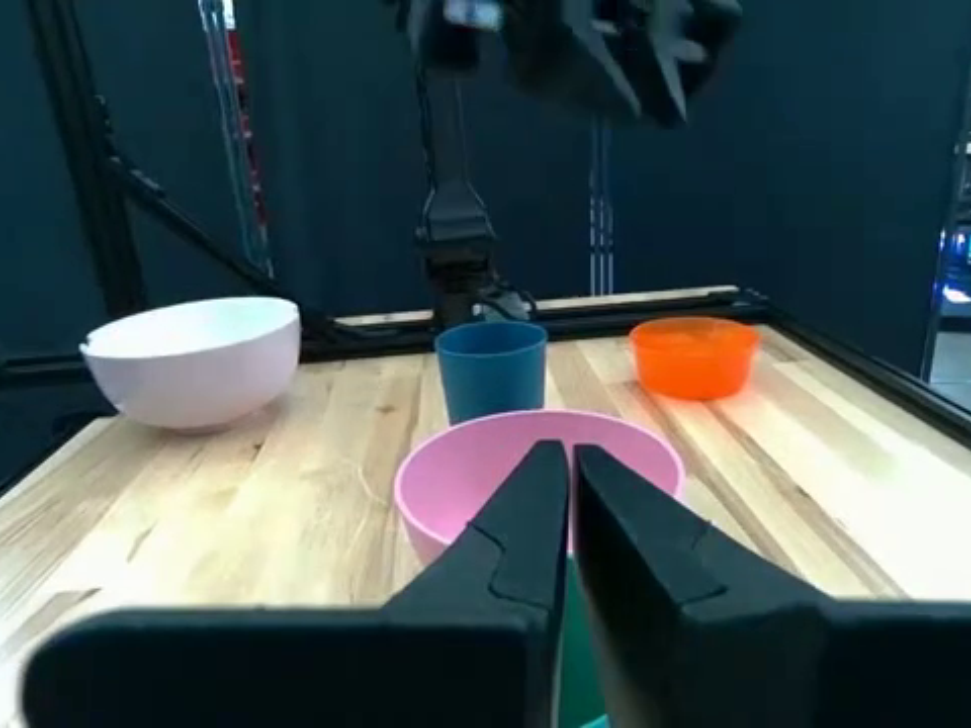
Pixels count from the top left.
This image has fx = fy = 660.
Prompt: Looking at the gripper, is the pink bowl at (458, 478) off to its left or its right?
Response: Left

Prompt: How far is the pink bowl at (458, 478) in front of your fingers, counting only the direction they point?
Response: 22.7 cm

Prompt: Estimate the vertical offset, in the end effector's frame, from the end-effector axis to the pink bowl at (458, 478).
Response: 13.2 cm down

